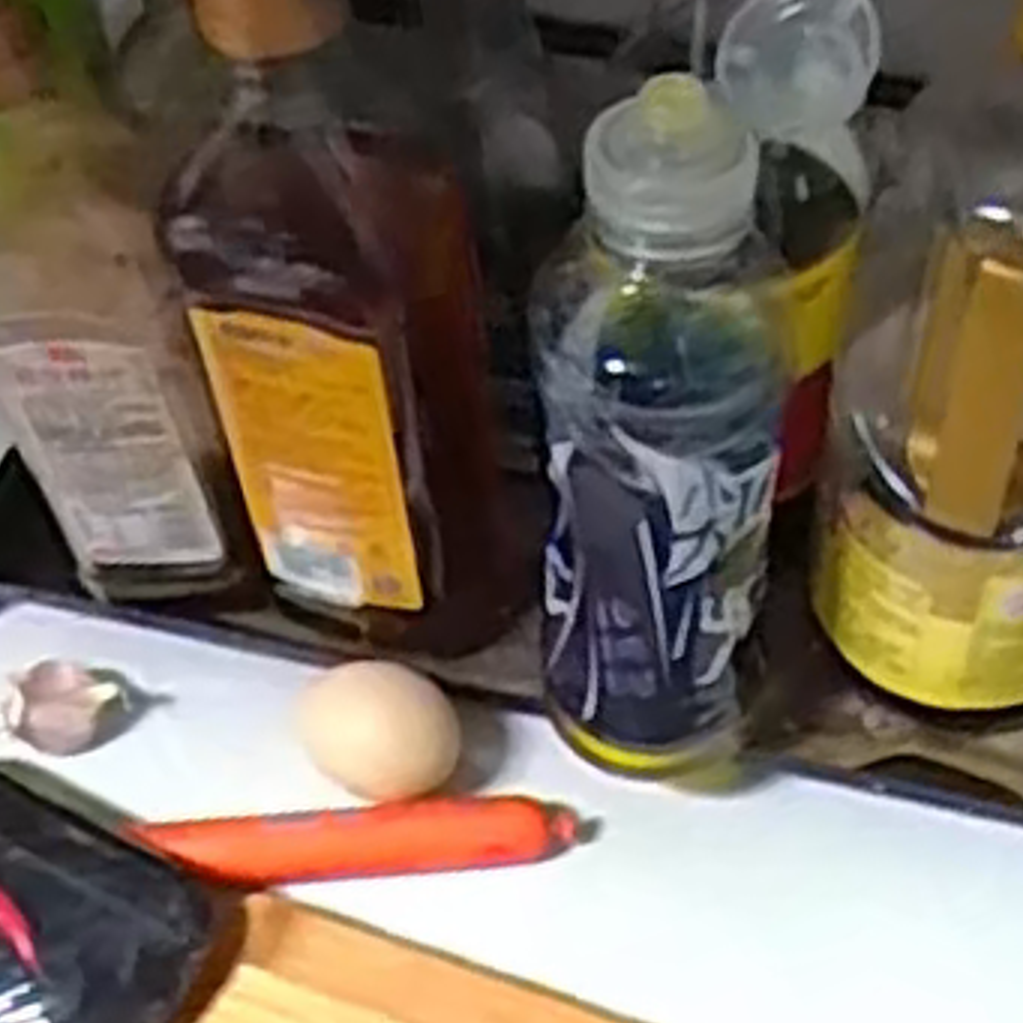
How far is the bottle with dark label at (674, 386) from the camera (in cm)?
49.8
